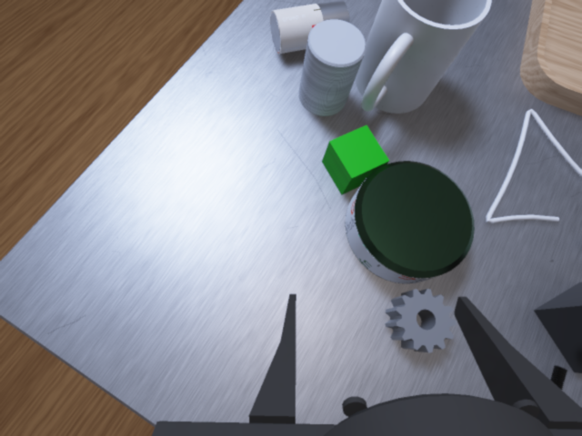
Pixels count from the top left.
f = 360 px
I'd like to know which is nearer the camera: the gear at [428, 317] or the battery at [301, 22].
Closer: the gear
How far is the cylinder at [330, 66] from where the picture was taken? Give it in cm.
Its depth is about 24.8 cm.
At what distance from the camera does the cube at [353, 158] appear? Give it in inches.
10.2 in or so.
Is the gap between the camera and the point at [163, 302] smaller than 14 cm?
nope
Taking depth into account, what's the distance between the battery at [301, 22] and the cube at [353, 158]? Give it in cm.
The distance is about 12.7 cm.
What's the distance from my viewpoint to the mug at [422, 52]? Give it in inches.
Somewhere near 9.7 in.
